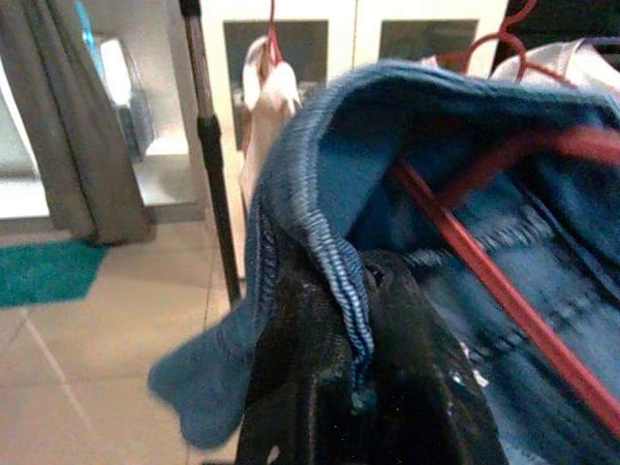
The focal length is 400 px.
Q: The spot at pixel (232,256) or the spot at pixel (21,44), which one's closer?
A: The spot at pixel (232,256)
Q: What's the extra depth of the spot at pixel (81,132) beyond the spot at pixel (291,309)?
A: 44.5 inches
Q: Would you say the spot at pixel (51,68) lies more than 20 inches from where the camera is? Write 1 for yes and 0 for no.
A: 1
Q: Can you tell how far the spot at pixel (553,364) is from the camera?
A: 4.6 inches
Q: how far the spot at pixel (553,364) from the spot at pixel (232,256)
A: 24.4 inches
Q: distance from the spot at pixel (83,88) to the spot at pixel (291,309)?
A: 53.1 inches
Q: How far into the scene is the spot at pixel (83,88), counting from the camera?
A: 45.1 inches
